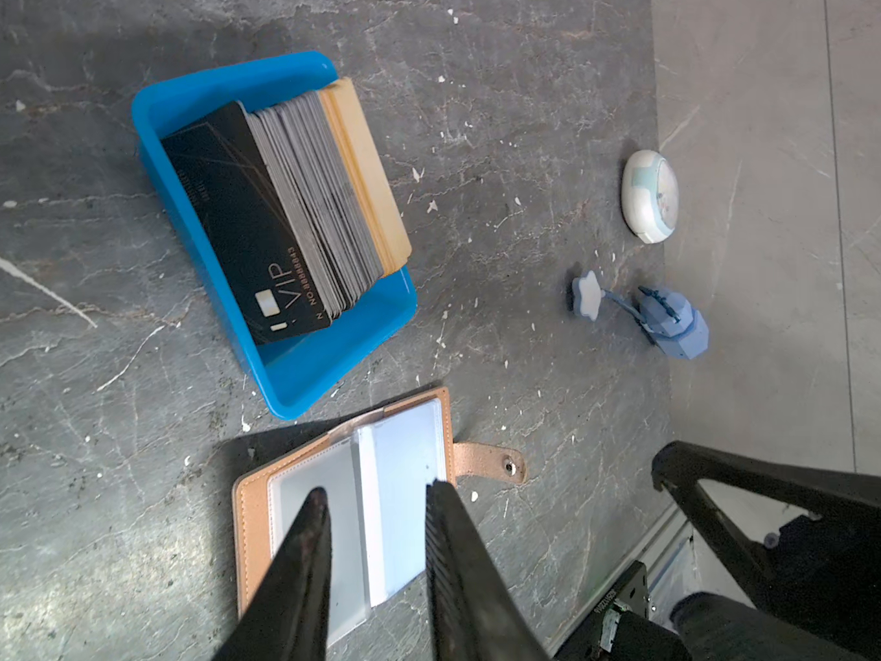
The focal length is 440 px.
<question>To make the centring error on the credit cards at (293,214) worse, should the camera be rotated left or right?</question>
<answer>right</answer>
<question>To keep a napkin apart from the credit cards at (293,214), which side of the photo, right or left, should it be placed on?</question>
<answer>right</answer>
